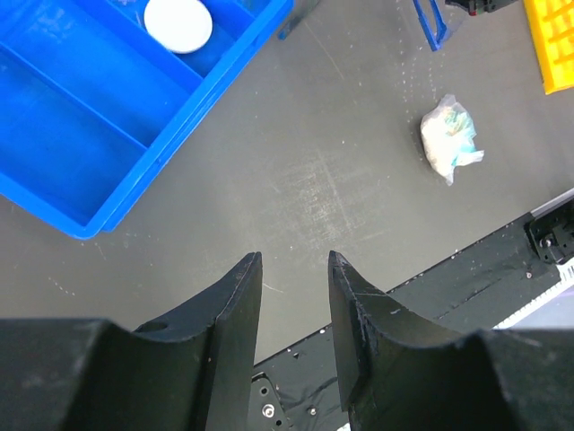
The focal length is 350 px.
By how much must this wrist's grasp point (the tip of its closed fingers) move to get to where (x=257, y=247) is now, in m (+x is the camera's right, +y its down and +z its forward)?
(-0.039, 0.016, 0.244)

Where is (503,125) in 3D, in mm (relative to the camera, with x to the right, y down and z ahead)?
(304, -130, 498)

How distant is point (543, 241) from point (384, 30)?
36.8cm

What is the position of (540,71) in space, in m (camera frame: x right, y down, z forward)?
(0.374, -0.217, 0.521)

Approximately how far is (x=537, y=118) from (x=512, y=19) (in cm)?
14.9

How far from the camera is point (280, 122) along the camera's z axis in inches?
15.98

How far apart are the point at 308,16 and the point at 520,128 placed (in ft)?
1.13

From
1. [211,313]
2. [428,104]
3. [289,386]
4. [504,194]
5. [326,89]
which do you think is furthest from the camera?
[504,194]

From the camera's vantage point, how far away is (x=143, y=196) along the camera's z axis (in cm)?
36.2

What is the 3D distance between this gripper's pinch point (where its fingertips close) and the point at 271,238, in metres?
0.25

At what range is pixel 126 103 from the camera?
35.7 centimetres

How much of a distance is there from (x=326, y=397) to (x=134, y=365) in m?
0.41

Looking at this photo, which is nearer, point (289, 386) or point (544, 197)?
point (289, 386)

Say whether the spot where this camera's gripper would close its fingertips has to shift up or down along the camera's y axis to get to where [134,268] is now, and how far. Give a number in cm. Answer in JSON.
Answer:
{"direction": "down", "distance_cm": 3.5}

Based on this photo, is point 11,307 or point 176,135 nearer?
point 176,135

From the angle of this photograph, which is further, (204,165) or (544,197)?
(544,197)

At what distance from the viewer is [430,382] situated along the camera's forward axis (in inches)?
1.67

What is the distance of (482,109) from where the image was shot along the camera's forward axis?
48.8 cm

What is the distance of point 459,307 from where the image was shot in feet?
1.51

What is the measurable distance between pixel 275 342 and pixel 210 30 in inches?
13.45

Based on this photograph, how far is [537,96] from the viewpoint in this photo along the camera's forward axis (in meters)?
0.52

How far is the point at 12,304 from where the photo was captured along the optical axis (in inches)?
12.88

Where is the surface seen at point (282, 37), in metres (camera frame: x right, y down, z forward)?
(-0.010, -0.209, 0.408)

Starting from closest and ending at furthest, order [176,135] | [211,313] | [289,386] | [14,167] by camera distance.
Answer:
[211,313], [176,135], [14,167], [289,386]

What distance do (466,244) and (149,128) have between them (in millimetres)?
421

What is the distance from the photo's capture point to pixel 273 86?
405mm

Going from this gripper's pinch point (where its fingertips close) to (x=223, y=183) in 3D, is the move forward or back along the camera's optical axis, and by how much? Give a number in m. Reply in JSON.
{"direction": "forward", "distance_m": 0.236}
